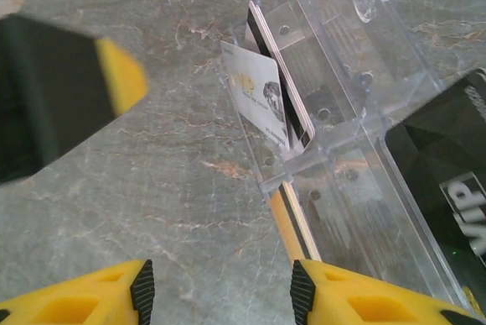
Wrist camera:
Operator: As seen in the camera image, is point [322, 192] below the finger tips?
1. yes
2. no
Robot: 2
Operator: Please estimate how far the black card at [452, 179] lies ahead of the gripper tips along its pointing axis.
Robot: 30 mm.
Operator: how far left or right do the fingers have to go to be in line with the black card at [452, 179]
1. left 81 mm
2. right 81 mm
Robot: 2
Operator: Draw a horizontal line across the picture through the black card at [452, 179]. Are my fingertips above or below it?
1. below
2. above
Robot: 1
